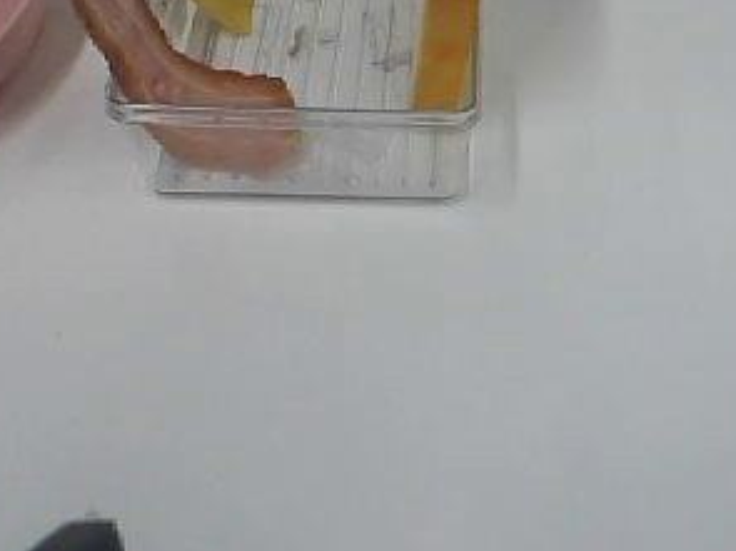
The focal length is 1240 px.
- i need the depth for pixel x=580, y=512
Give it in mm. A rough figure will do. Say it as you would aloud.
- three hundred eighty-four millimetres
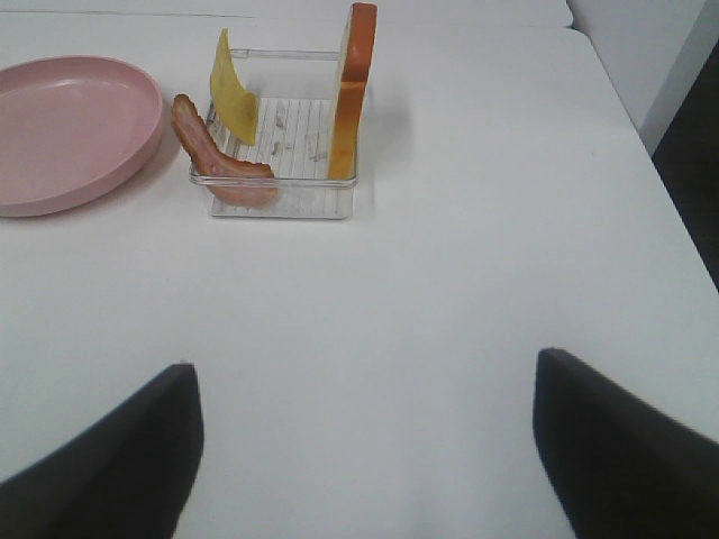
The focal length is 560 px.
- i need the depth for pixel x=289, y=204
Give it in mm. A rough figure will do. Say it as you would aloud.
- four hundred sixty-four millimetres
